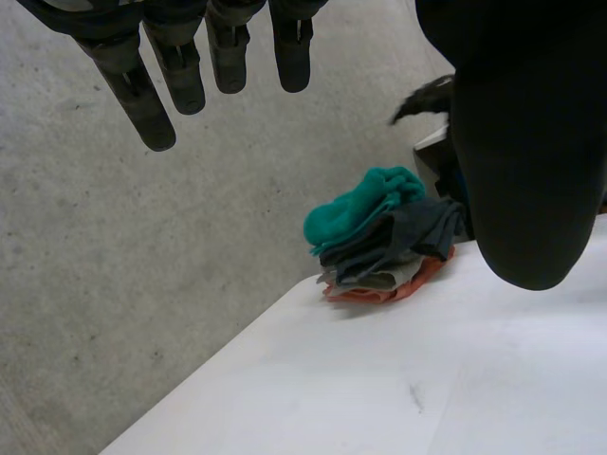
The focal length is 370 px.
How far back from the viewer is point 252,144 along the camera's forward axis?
1010mm

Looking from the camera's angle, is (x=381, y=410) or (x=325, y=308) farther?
(x=325, y=308)

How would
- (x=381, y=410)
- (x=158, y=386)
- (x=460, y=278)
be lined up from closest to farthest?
1. (x=381, y=410)
2. (x=460, y=278)
3. (x=158, y=386)

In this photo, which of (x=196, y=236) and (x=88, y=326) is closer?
(x=88, y=326)

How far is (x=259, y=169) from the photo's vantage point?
100.7cm

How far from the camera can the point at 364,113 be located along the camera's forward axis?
1.480m

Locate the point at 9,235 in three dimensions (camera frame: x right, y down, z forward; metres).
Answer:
(-0.470, 0.008, 0.588)

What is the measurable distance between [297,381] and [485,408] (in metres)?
0.262

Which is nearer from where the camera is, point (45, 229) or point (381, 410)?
point (381, 410)

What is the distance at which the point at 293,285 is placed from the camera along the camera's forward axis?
1.001 m

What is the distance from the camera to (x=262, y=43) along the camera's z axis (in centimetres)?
113.6

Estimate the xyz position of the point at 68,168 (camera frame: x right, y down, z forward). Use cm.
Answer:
(-42.9, -11.4, 67.2)

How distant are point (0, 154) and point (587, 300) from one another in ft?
2.814

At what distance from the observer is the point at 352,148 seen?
4.450 ft

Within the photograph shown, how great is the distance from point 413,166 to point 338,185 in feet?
1.980

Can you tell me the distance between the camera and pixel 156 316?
0.725 metres

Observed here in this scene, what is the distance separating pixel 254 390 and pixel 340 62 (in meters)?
1.273

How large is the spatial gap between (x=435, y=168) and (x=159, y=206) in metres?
1.475

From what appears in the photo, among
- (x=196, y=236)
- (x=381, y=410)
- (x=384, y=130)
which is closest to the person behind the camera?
(x=381, y=410)

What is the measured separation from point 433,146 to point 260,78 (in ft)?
3.459

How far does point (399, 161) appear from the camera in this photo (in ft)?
5.251

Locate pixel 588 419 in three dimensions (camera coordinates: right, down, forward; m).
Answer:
(0.217, 0.145, 0.283)

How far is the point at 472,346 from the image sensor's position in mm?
423
